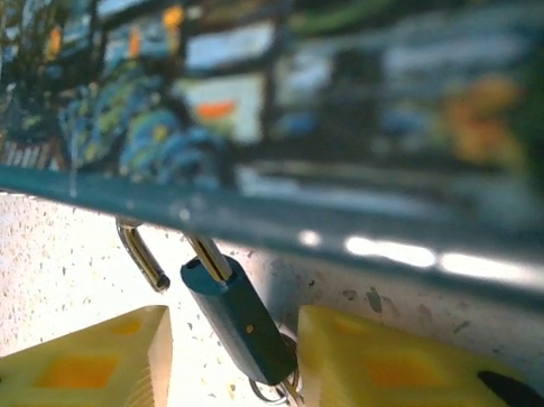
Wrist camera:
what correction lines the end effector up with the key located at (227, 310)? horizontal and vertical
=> 0.002 m to the left, 0.008 m up
